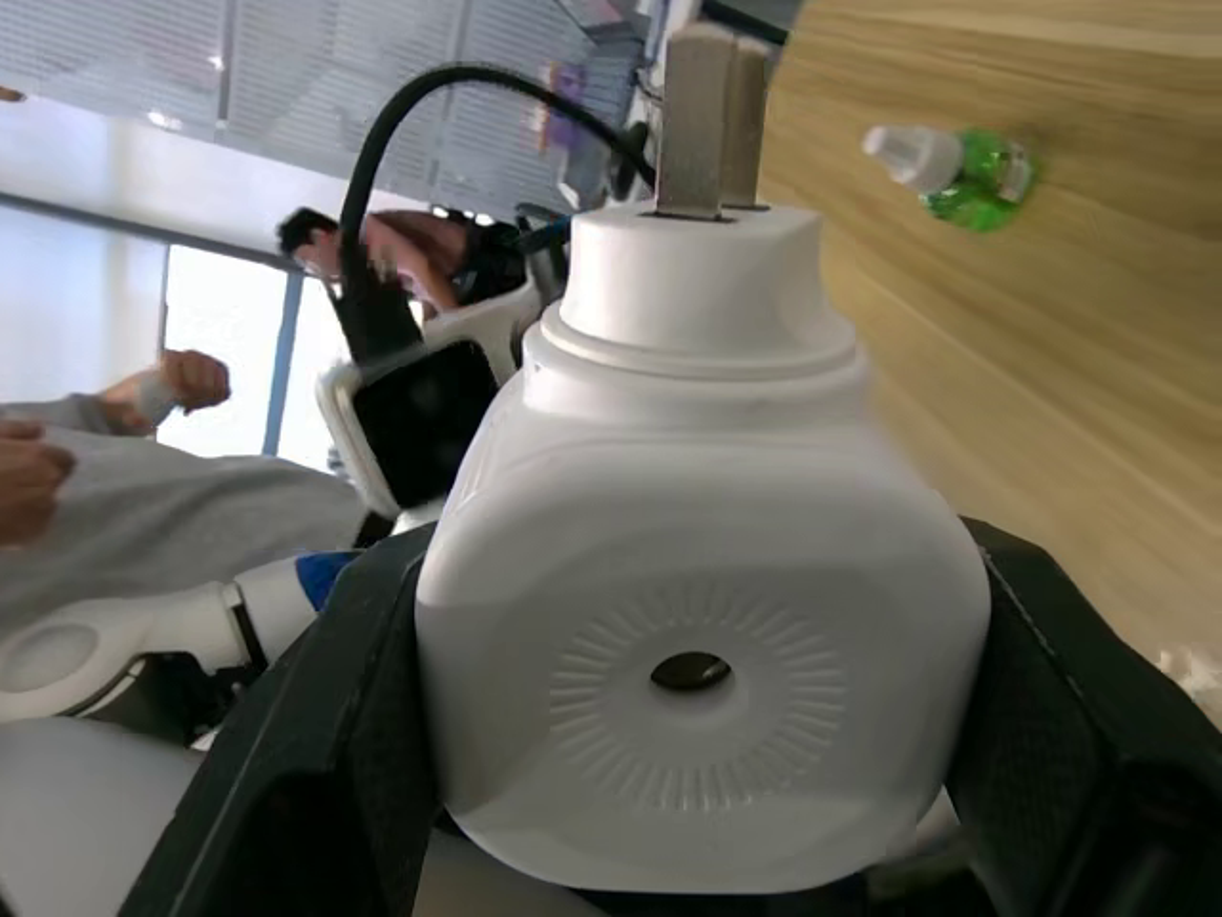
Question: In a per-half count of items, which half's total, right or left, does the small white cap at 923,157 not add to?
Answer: Left

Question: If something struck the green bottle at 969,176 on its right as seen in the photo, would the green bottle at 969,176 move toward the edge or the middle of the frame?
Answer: The middle

